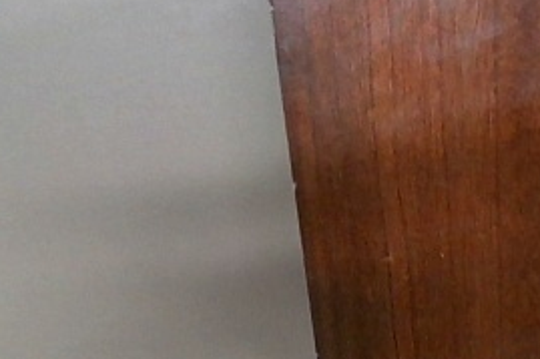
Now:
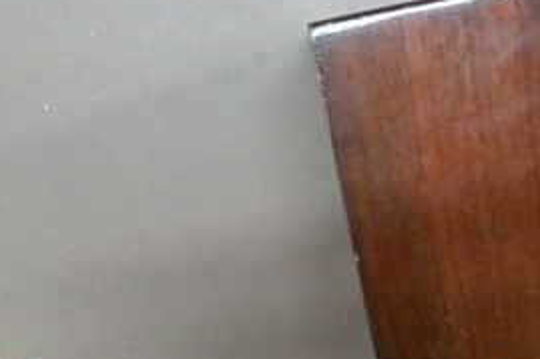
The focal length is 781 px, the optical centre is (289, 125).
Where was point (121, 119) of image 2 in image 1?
[72, 25]
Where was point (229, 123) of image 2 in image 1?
[188, 38]
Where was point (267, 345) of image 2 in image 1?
[213, 273]
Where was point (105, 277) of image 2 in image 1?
[47, 191]
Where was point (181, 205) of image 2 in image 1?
[131, 121]
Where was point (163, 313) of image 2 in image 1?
[106, 232]
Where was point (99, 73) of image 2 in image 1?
out of view
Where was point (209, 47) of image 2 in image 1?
out of view
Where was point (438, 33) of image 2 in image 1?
out of view
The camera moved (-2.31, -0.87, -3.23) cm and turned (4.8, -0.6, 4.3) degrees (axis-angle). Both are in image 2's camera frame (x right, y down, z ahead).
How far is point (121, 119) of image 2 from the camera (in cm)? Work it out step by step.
Same point in image 1: (72, 25)
Lens distortion: small
With the camera's turn undone = (72, 25) rotated by (-4.8, 0.6, -4.3) degrees = (78, 107)
Disparity in x = 78 − 121 = -43 px
Pixels from centre = 78 − 289 = -211 px
Depth = (focal length × move right − pixels from centre × move ahead) ÷ disparity = (781 × (-2.31) − (-211) × (-3.23)) ÷ (-43) = (-1804.11 − 681.53) ÷ (-43) = -2485.64 ÷ (-43) = 57.8 cm
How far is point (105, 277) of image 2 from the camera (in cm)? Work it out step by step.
Same point in image 1: (47, 191)
Lens distortion: small
With the camera's turn undone = (47, 191) rotated by (-4.8, 0.6, -4.3) degrees = (61, 275)
Disparity in x = 61 − 105 = -44 px
Pixels from centre = 61 − 289 = -228 px
Depth = (focal length × move right − pixels from centre × move ahead) ÷ disparity = (781 × (-2.31) − (-228) × (-3.23)) ÷ (-44) = (-1804.11 − 736.44) ÷ (-44) = -2540.55 ÷ (-44) = 57.7 cm
